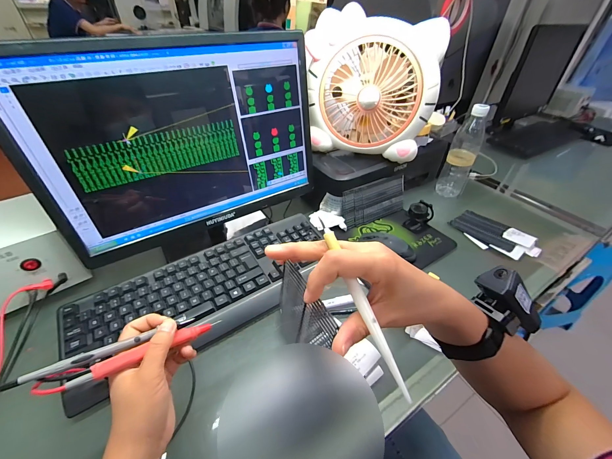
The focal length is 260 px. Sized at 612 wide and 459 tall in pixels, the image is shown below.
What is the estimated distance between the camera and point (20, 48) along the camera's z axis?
299 millimetres

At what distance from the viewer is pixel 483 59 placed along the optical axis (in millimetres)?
1577

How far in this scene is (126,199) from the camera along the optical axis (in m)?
0.579

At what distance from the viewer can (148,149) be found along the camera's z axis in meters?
0.397

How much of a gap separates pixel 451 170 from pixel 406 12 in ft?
3.425

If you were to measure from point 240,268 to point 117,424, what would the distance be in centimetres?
25.2

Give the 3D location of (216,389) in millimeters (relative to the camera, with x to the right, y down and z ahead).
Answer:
(-117, 209, 343)

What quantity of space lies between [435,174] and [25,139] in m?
0.861

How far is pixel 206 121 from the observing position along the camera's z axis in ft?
1.390

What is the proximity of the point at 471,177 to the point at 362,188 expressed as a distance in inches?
19.69

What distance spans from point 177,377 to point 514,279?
0.402 metres

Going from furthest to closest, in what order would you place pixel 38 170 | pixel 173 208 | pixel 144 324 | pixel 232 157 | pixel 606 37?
pixel 606 37 → pixel 173 208 → pixel 232 157 → pixel 38 170 → pixel 144 324

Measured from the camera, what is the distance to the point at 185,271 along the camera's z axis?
1.466 ft

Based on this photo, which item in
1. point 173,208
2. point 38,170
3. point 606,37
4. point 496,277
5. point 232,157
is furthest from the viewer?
point 606,37

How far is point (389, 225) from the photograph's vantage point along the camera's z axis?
0.620m

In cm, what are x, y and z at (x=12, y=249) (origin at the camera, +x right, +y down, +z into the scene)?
(-42.6, 2.9, 38.1)

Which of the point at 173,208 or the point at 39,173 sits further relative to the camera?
the point at 173,208

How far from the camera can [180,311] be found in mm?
398

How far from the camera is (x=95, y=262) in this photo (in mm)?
424

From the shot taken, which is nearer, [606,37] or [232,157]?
[232,157]

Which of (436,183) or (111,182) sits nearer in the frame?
(111,182)

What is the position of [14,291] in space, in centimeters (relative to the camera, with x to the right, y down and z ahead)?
(-43.9, 9.3, 39.6)

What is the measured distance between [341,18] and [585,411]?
0.633 m
